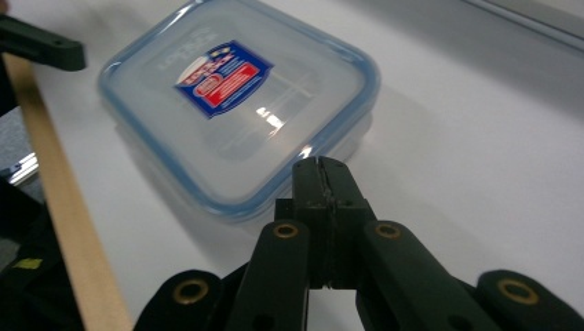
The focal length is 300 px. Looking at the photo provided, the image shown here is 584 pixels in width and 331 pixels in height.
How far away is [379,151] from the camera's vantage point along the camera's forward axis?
0.16 metres

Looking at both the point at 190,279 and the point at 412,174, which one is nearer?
the point at 190,279

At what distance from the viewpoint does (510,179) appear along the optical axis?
0.14 meters

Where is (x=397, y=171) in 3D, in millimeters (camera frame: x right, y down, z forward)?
(54, 3, 153)

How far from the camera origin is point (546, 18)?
0.17 m

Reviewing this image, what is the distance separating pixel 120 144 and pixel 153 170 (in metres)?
0.04

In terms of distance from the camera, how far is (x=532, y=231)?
0.13 metres

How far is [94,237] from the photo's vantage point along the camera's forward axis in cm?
16.8

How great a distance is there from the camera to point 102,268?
0.16m

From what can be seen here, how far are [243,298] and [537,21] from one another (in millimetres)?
219

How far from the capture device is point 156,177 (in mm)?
178

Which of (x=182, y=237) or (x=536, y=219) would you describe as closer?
(x=536, y=219)

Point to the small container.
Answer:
(234,104)

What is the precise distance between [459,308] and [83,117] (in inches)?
9.75

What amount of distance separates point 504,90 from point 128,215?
0.724ft

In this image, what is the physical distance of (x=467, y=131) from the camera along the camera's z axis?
0.512ft

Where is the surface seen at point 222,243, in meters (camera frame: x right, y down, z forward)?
(-0.035, 0.040, 0.152)

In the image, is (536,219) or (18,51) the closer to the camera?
(536,219)
